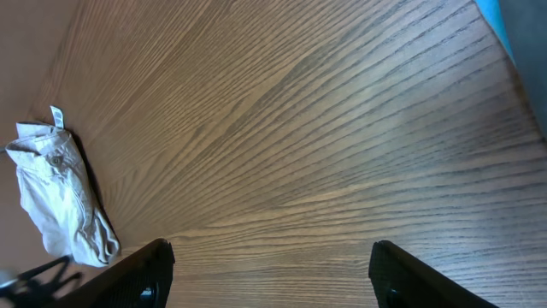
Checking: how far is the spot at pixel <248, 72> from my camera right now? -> Estimated at 28cm.
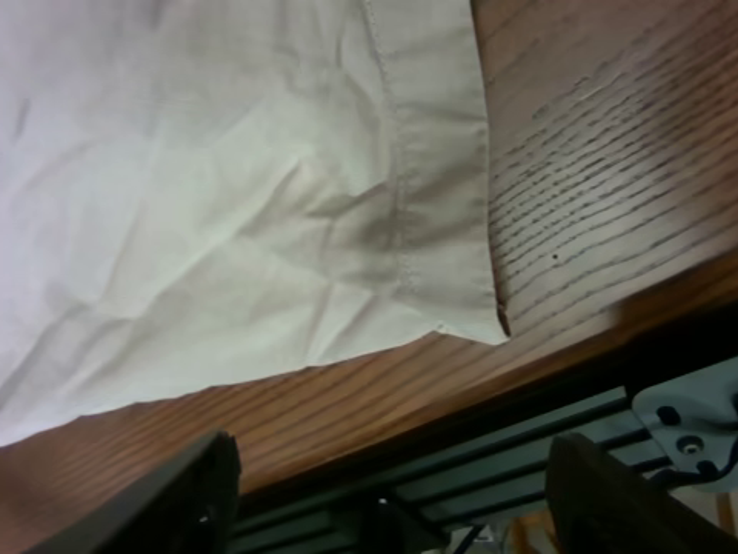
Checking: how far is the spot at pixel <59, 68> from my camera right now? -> Estimated at 18cm.
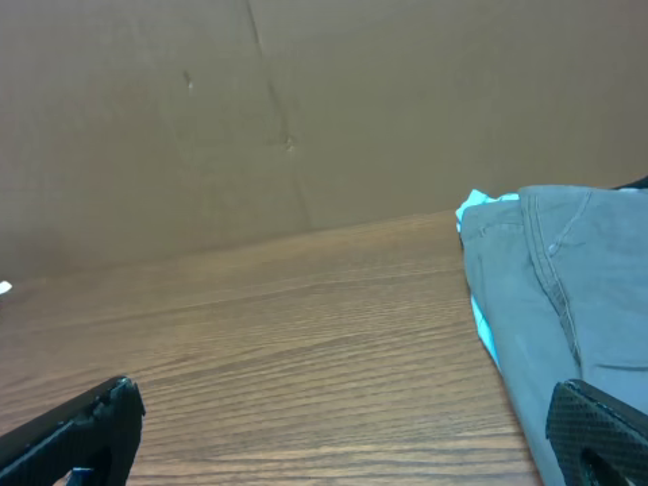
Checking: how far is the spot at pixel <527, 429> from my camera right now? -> Estimated at 25cm.
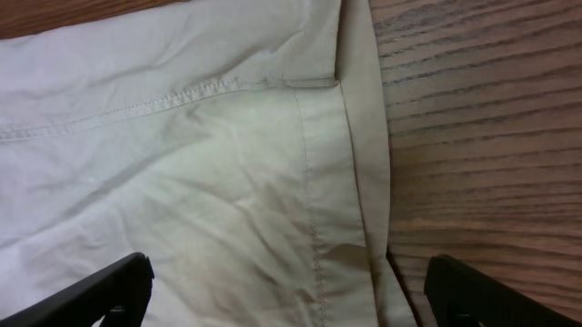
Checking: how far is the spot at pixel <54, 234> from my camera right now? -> Estimated at 26cm.
